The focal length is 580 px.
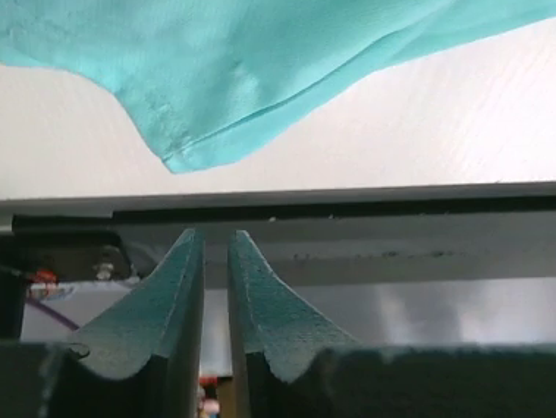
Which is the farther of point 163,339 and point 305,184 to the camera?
point 305,184

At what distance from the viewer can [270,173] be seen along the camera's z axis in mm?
316

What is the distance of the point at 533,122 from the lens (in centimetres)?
28.5

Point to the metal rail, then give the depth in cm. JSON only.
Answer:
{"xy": [408, 233], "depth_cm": 39.9}

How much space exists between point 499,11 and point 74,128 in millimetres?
184

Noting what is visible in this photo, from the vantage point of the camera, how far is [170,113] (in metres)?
0.210

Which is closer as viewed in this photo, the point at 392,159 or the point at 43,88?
the point at 43,88

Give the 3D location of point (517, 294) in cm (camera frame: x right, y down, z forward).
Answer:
(21.8, 7.7, 55.7)

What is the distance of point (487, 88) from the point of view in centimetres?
25.6

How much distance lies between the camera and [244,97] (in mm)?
207

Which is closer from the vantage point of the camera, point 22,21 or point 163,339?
point 163,339

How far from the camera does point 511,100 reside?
0.266 metres

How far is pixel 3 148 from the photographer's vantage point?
27.2 cm

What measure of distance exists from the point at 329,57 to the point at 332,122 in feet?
0.270

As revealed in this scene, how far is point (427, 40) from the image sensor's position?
0.197 metres

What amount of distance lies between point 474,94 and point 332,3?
0.115 meters

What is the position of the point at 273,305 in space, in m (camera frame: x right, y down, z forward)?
(-0.001, 0.015, 0.093)

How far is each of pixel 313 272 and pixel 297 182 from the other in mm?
142
